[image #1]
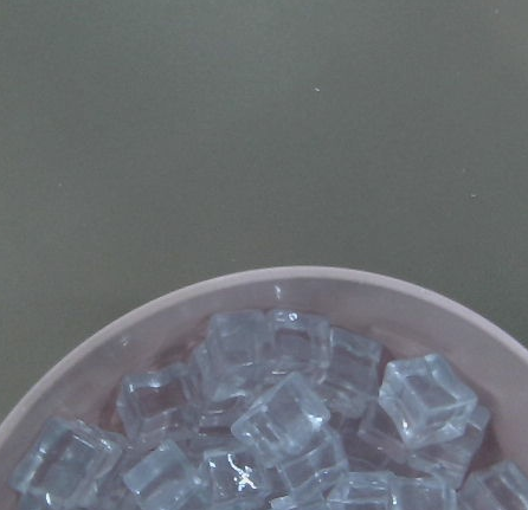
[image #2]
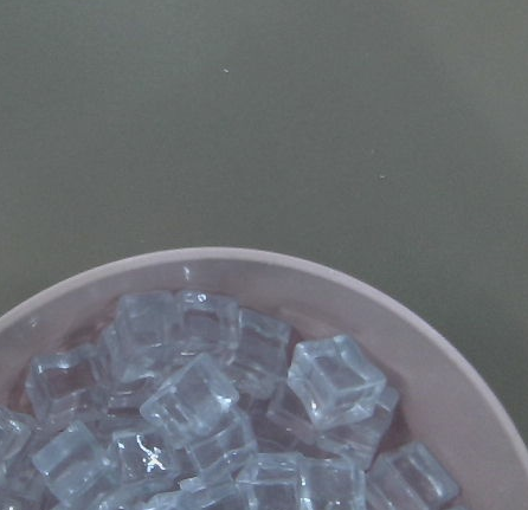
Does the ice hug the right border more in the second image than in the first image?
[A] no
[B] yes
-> [A]
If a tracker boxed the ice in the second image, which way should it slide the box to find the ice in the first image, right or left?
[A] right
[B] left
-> [A]
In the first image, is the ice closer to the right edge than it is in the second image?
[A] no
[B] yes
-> [B]
